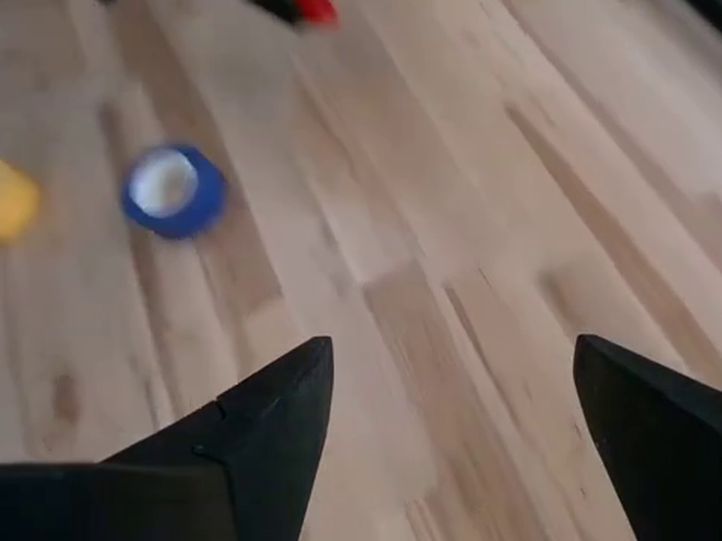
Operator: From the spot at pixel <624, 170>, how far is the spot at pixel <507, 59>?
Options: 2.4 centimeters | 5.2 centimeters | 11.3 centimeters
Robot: 11.3 centimeters
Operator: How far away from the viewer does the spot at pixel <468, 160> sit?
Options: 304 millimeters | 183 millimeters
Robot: 304 millimeters
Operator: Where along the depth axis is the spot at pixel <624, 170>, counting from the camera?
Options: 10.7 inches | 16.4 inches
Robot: 10.7 inches
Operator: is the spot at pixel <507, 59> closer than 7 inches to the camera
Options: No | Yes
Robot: No
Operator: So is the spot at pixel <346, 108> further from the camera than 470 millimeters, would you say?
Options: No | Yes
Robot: No
